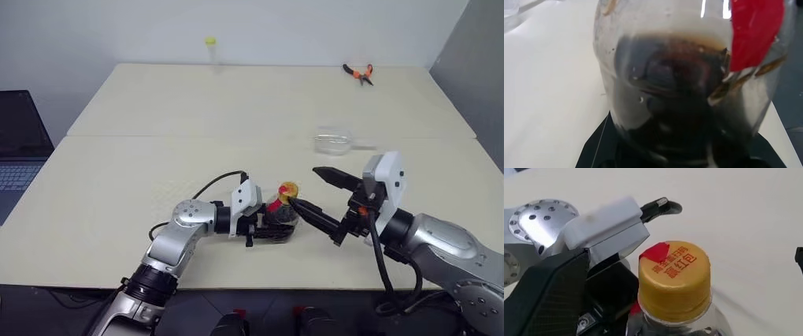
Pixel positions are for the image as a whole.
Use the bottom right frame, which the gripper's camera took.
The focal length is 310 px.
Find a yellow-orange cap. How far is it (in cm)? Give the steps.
Location: (675, 280)
Opposite edges: (674, 241), (674, 322)
Size in the image = 322 - 241 = 81 px
Real size ≈ 3.2 cm
Depth = focal length × real size / size in the image = 310 × 3.2 / 81 = 12.2 cm
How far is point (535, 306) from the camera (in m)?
0.064
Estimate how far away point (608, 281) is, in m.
0.193
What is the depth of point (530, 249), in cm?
23.2
